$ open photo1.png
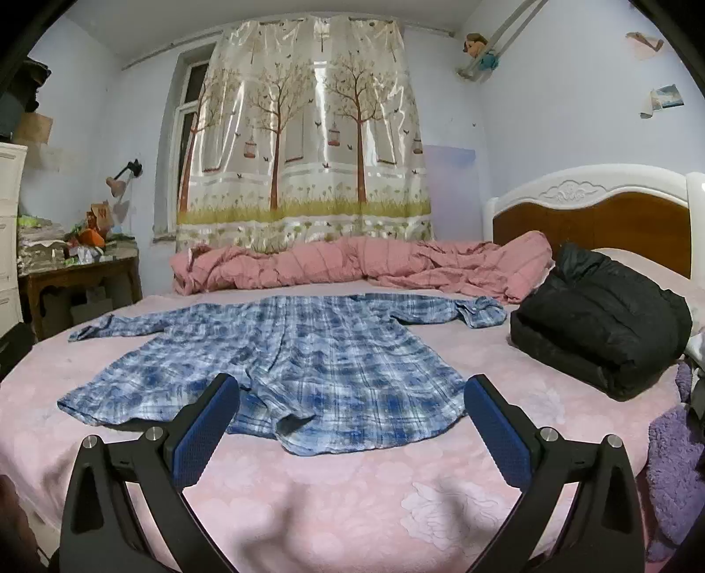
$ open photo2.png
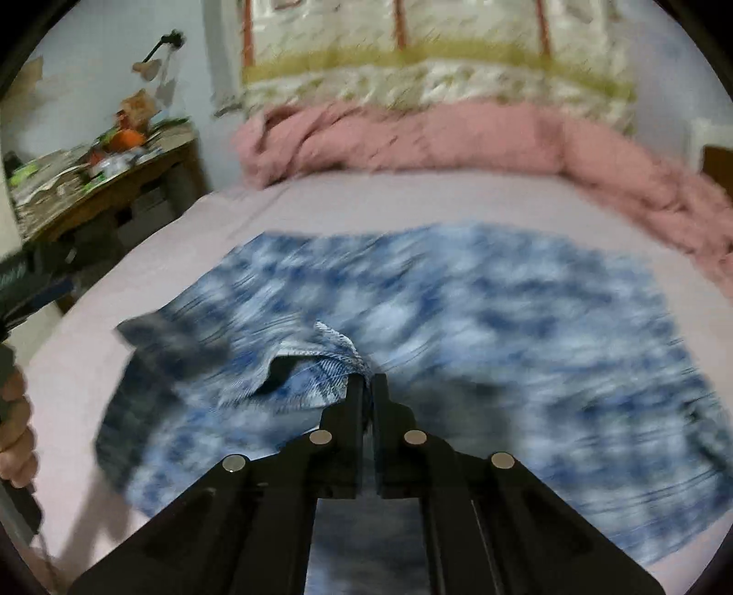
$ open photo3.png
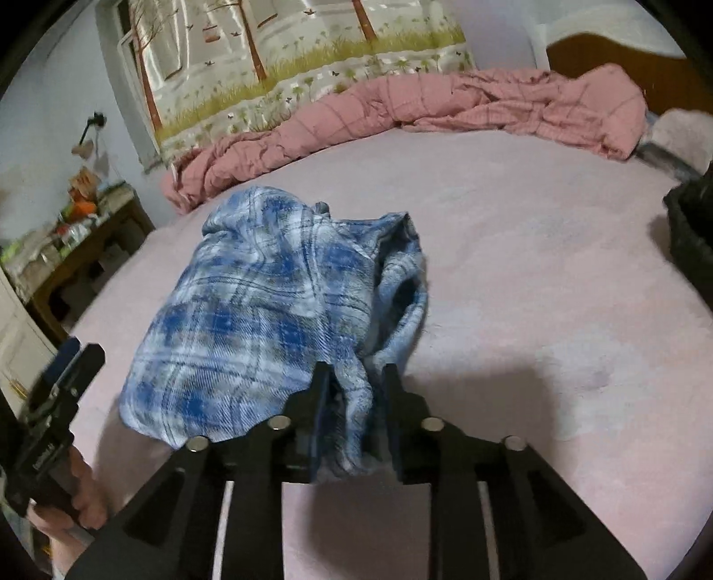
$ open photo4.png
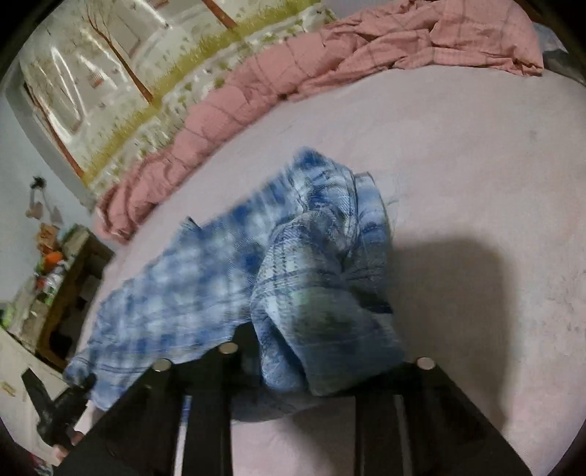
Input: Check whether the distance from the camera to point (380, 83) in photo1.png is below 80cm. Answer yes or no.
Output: No
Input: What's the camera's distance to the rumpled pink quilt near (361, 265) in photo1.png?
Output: Approximately 125.6cm
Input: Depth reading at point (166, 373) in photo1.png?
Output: Approximately 35.3cm
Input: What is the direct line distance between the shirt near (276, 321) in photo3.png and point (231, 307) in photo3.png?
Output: Approximately 3.1cm
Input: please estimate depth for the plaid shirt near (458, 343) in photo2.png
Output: Approximately 23.0cm
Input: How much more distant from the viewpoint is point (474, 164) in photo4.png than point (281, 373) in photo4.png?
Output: Approximately 4.9cm
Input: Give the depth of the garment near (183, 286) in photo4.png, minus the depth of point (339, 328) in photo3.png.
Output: 5.1cm
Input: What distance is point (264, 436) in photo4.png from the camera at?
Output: Approximately 9.1cm
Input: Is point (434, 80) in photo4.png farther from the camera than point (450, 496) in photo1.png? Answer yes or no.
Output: Yes
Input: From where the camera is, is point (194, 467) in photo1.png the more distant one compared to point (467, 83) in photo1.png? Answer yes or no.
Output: No
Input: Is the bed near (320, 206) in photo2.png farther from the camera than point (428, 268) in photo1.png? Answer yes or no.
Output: No
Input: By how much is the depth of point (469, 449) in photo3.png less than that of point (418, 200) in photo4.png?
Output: 7.0cm
